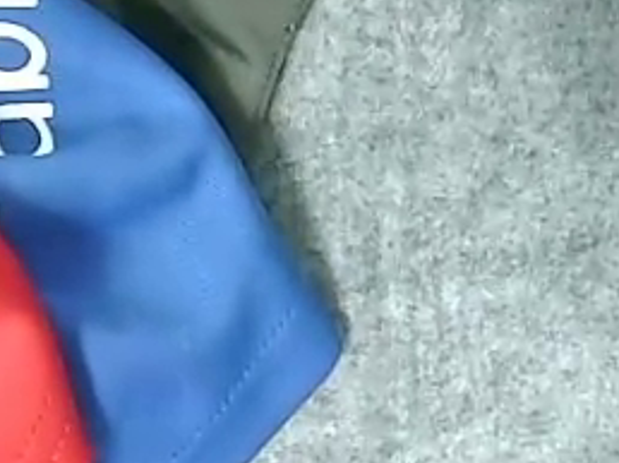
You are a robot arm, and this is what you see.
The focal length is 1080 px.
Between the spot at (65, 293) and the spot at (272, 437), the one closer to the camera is the spot at (65, 293).
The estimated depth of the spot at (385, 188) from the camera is 8.8 in.
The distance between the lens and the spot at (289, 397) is 8.8 in.
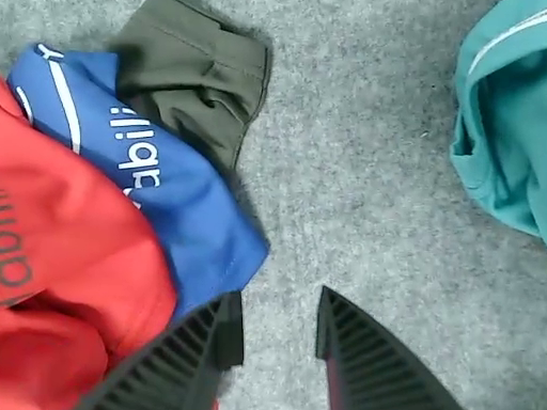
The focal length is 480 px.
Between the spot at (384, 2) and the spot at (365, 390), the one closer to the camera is the spot at (365, 390).
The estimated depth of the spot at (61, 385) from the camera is 8.0 in.
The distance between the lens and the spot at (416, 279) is 9.9 in.
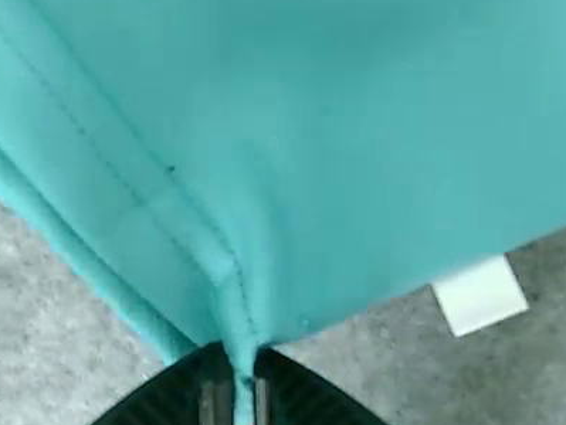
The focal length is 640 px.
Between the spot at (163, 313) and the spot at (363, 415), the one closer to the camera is the spot at (363, 415).
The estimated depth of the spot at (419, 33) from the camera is 5.1 in.
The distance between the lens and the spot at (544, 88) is 5.3 in.
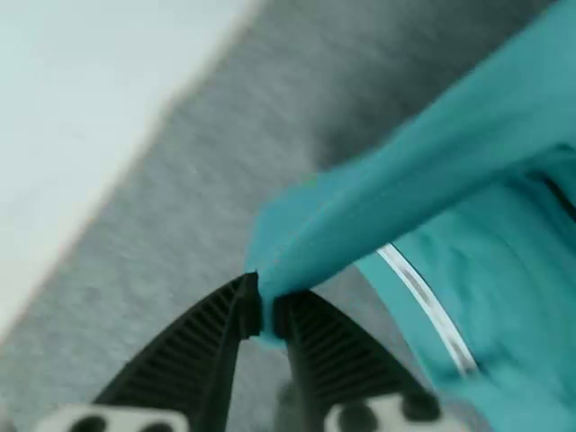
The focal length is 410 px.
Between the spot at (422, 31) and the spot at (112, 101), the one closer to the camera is the spot at (422, 31).
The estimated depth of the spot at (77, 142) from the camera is 12.7 in.
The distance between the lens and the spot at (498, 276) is 7.9 in.
